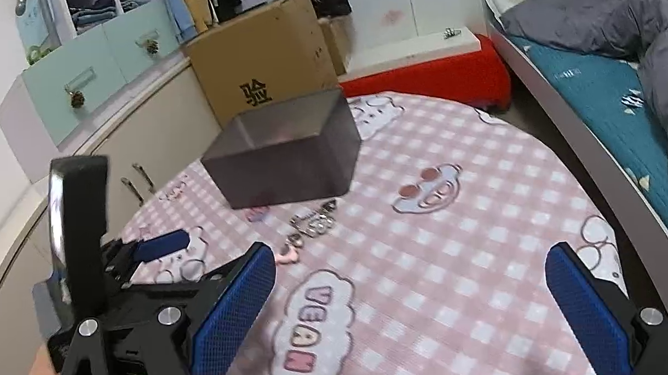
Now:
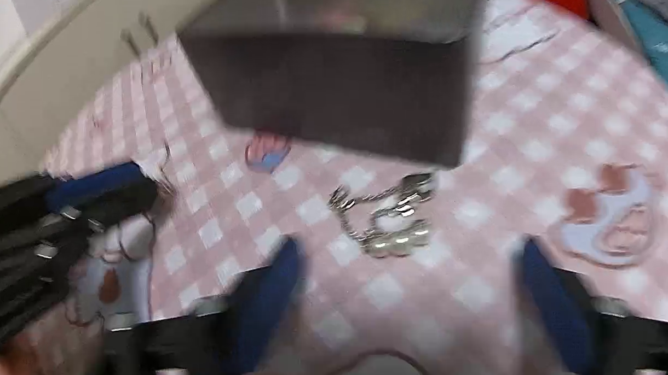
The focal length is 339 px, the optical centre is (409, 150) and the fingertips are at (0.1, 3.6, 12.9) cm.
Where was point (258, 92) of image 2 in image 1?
[248, 186]
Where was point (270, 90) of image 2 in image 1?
[254, 184]
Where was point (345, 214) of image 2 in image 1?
[297, 226]
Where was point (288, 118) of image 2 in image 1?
[264, 197]
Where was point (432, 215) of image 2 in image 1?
[335, 215]
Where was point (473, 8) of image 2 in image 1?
[334, 114]
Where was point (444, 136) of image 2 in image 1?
[332, 178]
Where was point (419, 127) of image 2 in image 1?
[320, 177]
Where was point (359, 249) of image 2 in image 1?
[305, 237]
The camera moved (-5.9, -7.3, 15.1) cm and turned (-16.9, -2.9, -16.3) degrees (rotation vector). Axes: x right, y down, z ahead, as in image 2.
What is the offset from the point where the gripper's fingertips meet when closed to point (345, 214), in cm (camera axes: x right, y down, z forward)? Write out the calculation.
Same point in image 1: (297, 226)
Lens distortion: small
Corrected for the turn = (297, 226) rotated by (16.9, 2.9, 16.3) degrees = (314, 94)
Shift in y = 94 − 214 = -120 px
Pixels from centre = 94 − 150 = -56 px
Depth = (focal length × move down − pixels from centre × move ahead) ÷ shift = (339 × (-7.3) − (-56) × 15.1) ÷ (-120) = (-2474.7 − (-845.6)) ÷ (-120) = -1629.1 ÷ (-120) = 13.6 cm
Right of the camera = (x − centre x) × depth ÷ focal length = (345 − 409) × 13.6 ÷ 339 = -2.6 cm
Down from the camera = (y − centre y) × depth ÷ focal length = (214 − 150) × 13.6 ÷ 339 = 2.6 cm
From the fingertips = (right, down, depth) − fingertips = (-2.6, 2.6, 13.6) − (0.1, 3.6, 12.9) = (-2.7, -1.0, 0.7) cm
Would the fingertips close on that exact spot? maybe
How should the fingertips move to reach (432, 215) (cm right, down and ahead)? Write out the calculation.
Same point in image 1: (335, 215)
Lens distortion: small
Corrected for the turn = (335, 215) rotated by (16.9, 2.9, 16.3) degrees = (352, 95)
Shift in y = 95 − 215 = -120 px
Pixels from centre = 95 − 150 = -55 px
Depth = (focal length × move down − pixels from centre × move ahead) ÷ shift = (339 × (-7.3) − (-55) × 15.1) ÷ (-120) = (-2474.7 − (-830.5)) ÷ (-120) = -1644.2 ÷ (-120) = 13.7 cm
Right of the camera = (x − centre x) × depth ÷ focal length = (432 − 409) × 13.7 ÷ 339 = 0.9 cm
Down from the camera = (y − centre y) × depth ÷ focal length = (215 − 150) × 13.7 ÷ 339 = 2.6 cm
From the fingertips = (right, down, depth) − fingertips = (0.9, 2.6, 13.7) − (0.1, 3.6, 12.9) = (0.8, -1.0, 0.8) cm
Would the fingertips close on that exact spot? maybe
